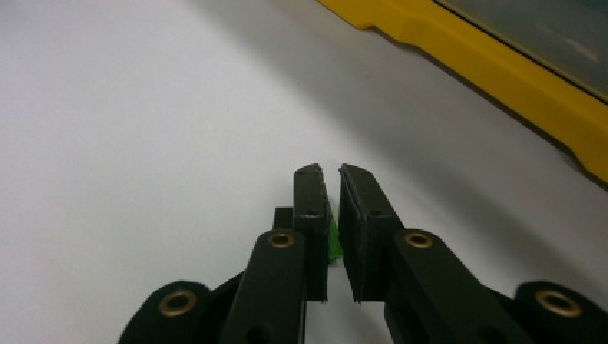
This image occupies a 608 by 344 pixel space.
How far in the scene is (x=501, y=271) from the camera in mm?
109

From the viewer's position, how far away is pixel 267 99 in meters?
0.142

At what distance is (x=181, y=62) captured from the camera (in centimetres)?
15.2

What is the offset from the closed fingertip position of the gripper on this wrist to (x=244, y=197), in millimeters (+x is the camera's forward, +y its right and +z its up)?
(9, -32, -1)

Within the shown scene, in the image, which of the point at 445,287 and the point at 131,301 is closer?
the point at 445,287

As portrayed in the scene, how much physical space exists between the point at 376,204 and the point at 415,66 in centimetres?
9.9

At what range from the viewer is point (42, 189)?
122 millimetres

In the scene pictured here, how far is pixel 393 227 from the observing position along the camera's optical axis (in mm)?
75

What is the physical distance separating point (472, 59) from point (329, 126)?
6.6cm

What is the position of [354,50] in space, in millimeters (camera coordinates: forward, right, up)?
(155, 26, 61)

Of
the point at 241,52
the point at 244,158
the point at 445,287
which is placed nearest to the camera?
the point at 445,287

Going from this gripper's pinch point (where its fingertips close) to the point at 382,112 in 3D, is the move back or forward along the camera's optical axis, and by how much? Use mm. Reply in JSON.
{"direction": "forward", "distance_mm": 26}

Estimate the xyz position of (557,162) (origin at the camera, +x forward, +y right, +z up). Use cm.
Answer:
(12.7, 10.5, 0.4)

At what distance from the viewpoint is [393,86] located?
5.70 inches

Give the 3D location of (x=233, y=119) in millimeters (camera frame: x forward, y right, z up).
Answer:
(137, -31, 23)

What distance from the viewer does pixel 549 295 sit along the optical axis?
56 mm

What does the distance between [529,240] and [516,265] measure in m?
0.012

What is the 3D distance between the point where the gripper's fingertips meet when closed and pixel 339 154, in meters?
0.024

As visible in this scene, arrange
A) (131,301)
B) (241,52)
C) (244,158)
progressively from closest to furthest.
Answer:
1. (131,301)
2. (244,158)
3. (241,52)

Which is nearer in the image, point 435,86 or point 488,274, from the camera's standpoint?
point 488,274

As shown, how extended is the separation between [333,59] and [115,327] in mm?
141

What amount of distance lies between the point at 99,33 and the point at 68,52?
18mm

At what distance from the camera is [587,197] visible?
12.1cm

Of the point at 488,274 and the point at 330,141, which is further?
the point at 330,141

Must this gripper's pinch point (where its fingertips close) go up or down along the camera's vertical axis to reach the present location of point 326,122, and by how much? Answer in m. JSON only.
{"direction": "up", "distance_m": 0.030}

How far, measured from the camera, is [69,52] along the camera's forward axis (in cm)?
15.5

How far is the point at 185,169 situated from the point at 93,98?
6.1cm
